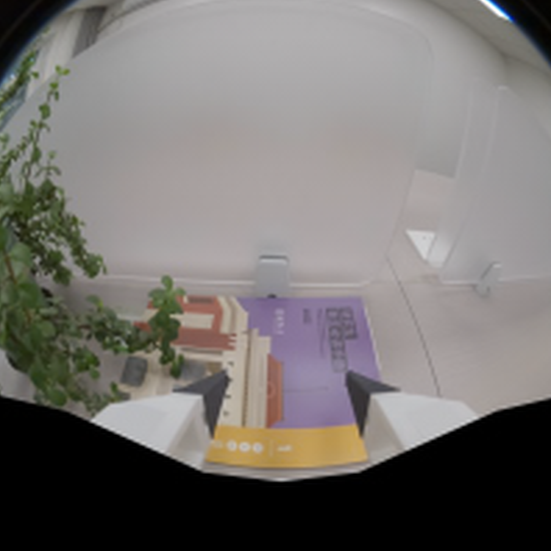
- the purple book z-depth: 225 millimetres
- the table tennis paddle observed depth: not in this picture
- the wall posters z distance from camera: not in view
